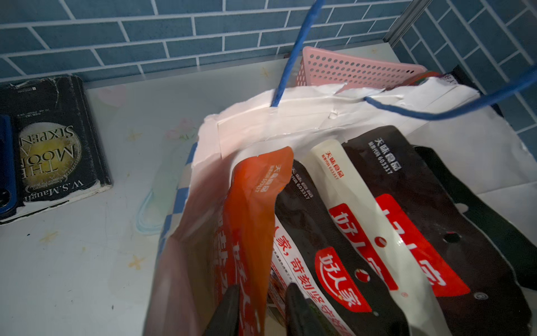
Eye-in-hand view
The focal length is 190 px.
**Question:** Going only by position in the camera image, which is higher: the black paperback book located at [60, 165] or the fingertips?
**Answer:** the black paperback book located at [60, 165]

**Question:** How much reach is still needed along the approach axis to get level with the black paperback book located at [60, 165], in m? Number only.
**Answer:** 0.218

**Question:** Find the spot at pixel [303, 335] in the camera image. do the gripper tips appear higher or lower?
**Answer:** higher

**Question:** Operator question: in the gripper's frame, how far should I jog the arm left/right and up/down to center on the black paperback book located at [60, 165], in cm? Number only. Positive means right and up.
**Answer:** -32.5, -2.7

